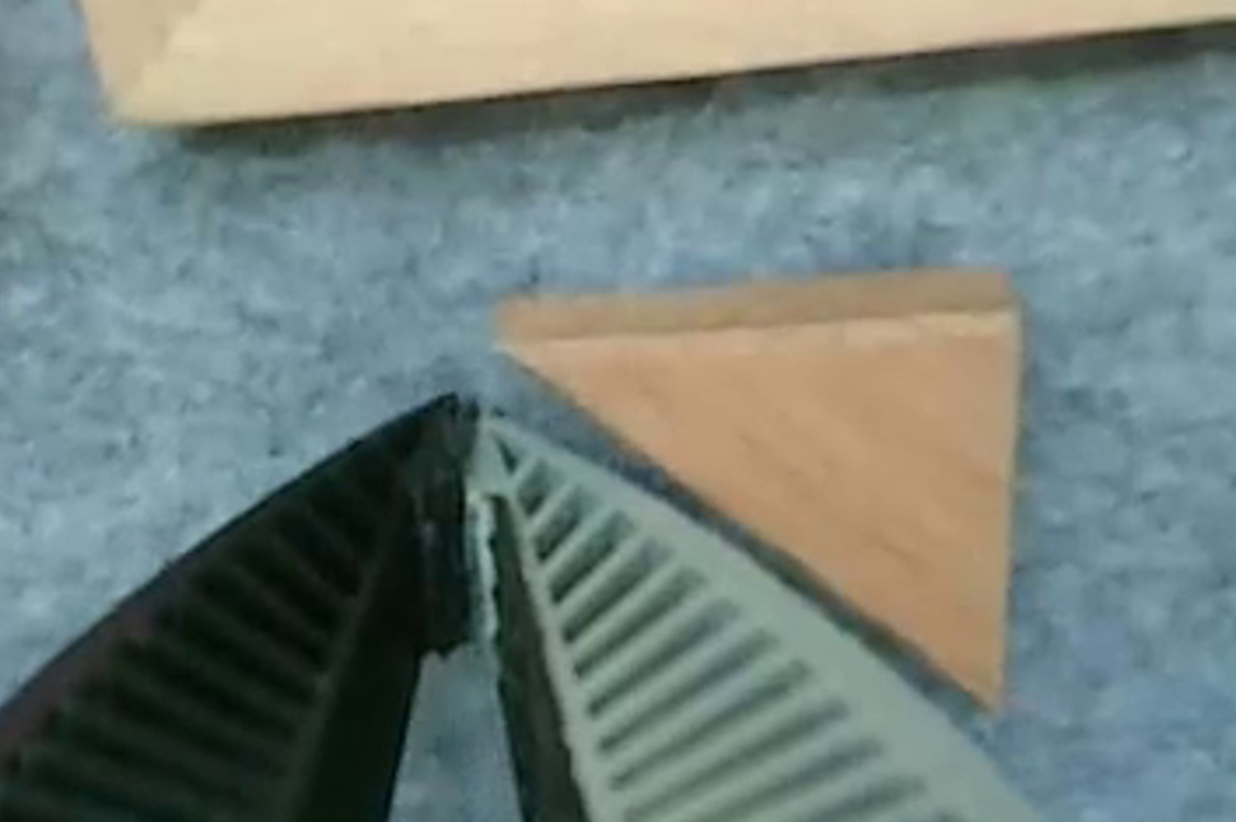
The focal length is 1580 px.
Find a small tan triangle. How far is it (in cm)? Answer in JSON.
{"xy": [821, 428], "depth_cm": 10.8}
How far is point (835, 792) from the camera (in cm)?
8.5
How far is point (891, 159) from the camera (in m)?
0.108
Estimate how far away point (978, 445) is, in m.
0.108
